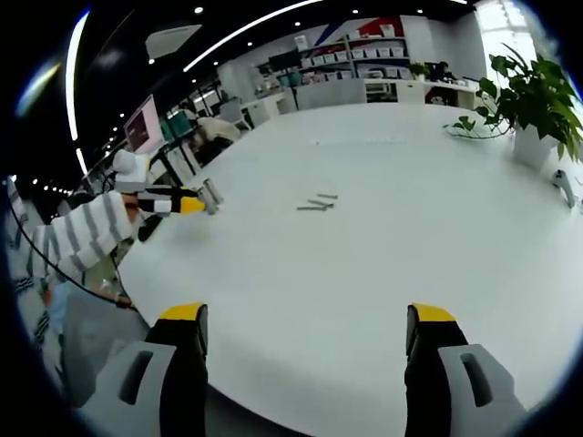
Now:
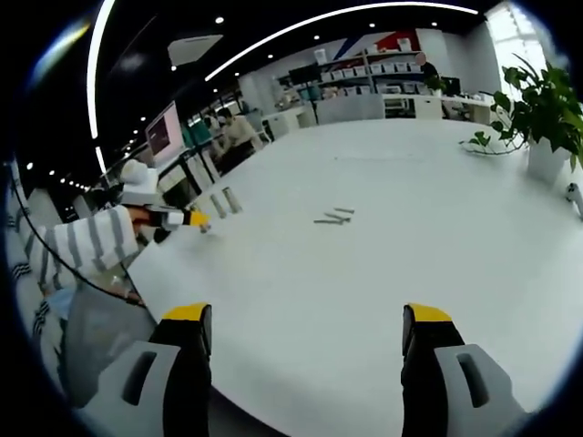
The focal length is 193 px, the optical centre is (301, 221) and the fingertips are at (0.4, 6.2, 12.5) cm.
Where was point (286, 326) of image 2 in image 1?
[279, 318]
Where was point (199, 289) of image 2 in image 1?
[191, 285]
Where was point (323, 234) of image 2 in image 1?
[308, 221]
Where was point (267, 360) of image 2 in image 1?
[264, 354]
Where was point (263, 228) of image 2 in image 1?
[247, 218]
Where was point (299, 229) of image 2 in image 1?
[283, 218]
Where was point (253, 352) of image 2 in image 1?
[250, 347]
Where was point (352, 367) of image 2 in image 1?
[351, 359]
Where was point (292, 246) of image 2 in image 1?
[278, 235]
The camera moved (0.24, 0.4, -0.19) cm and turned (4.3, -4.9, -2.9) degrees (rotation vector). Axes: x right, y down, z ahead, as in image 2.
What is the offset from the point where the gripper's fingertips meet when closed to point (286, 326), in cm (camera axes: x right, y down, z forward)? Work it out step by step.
Same point in image 1: (279, 318)
Lens distortion: too large to triangulate
Depth by eye ≈ 19.7 cm
Right of the camera ≈ -1.7 cm
Down from the camera ≈ 11.9 cm
Offset = (right, down, depth) − fingertips = (-1.7, 11.9, 19.7) − (0.4, 6.2, 12.5) = (-2.1, 5.7, 7.2) cm
If I closed now, would that point be between the fingertips? no
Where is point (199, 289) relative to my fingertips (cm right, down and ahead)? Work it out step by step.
Same point in image 1: (191, 285)
Lens distortion: too large to triangulate
Depth by eye ≈ 27.7 cm
Right of the camera ≈ -17.0 cm
Down from the camera ≈ 11.4 cm
Offset = (right, down, depth) − fingertips = (-17.0, 11.4, 27.7) − (0.4, 6.2, 12.5) = (-17.4, 5.2, 15.2) cm
If I closed now, would that point be between the fingertips? no
